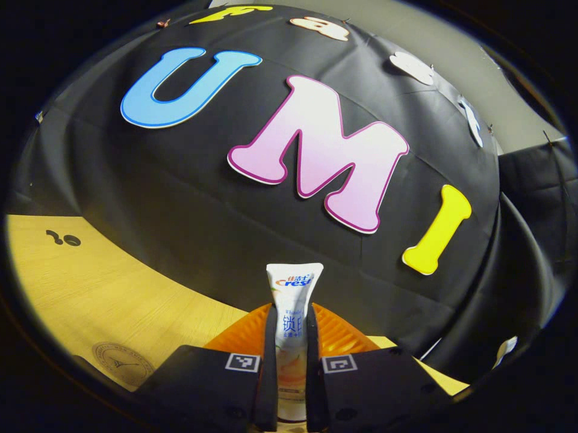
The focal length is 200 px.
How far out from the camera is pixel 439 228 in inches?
17.35

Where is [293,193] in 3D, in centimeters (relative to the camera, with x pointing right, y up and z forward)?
(0.9, 5.1, 37.3)

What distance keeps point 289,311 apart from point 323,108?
42.1 cm

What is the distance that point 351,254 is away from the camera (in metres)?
0.414

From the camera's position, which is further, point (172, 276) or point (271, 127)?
point (172, 276)

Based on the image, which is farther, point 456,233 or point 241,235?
point 456,233

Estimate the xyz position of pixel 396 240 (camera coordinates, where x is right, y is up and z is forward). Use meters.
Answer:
(0.272, -0.067, 0.432)

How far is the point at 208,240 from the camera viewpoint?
381 millimetres

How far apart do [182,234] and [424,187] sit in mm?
620

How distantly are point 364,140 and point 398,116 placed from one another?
16.6 cm

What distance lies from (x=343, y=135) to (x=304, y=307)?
38.2 centimetres

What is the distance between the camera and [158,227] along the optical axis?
0.369 metres

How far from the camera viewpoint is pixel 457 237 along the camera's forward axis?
1.474 ft

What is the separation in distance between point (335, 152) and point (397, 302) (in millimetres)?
518

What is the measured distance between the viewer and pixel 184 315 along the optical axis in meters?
0.307

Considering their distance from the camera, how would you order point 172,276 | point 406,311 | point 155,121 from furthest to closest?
point 406,311 > point 172,276 > point 155,121

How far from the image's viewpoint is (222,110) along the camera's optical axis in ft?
1.054

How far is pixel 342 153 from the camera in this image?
1.224 ft

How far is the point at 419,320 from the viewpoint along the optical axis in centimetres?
49.6

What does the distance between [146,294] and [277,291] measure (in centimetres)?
35.9

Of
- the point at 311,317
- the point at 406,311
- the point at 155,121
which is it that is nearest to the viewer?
the point at 311,317

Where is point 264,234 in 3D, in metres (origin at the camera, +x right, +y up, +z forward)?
(-0.050, -0.040, 0.383)
